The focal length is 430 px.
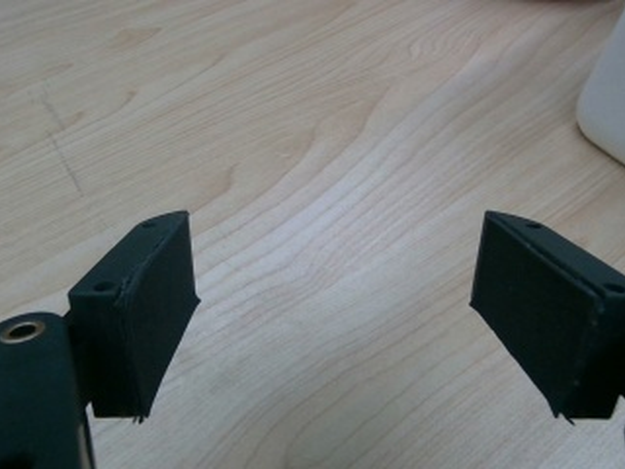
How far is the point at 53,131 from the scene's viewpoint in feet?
0.777

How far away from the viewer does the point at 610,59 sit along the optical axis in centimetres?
19.7

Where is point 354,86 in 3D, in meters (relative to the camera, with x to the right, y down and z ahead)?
(0.025, -0.089, 0.256)

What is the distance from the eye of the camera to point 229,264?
182 millimetres

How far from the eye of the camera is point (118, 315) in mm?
69

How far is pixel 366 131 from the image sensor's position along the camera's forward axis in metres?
0.232

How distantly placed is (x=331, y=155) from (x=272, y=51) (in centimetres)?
10.7

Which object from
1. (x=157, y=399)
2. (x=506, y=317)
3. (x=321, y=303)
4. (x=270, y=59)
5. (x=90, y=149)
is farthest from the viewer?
(x=270, y=59)

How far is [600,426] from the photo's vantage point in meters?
0.143

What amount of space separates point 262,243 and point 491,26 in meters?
0.235

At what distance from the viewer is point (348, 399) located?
0.149 meters

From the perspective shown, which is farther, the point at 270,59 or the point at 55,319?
the point at 270,59

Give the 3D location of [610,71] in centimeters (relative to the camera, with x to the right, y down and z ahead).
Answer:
(13.7, -7.5, 19.8)

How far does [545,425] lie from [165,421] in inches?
5.09

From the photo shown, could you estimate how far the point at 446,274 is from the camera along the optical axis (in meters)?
0.178

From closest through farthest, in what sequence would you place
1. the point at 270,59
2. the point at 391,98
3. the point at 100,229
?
the point at 100,229, the point at 391,98, the point at 270,59

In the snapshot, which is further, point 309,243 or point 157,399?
point 309,243

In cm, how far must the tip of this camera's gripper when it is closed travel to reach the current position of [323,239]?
7.8

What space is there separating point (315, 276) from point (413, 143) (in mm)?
96

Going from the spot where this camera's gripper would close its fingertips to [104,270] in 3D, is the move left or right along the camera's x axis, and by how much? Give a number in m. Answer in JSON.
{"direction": "left", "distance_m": 0.045}

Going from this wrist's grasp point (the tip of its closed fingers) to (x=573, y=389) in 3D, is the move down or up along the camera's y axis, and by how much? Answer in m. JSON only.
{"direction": "down", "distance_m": 0.026}

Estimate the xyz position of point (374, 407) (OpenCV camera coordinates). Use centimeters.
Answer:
(2.1, 6.0, 14.7)

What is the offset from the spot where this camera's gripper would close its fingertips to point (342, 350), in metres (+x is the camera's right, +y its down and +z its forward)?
(0.004, 0.041, 0.047)

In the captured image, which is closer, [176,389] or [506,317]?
[506,317]

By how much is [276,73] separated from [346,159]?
0.290 ft

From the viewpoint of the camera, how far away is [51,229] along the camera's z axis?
7.67 inches

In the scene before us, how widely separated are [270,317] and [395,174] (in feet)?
0.316
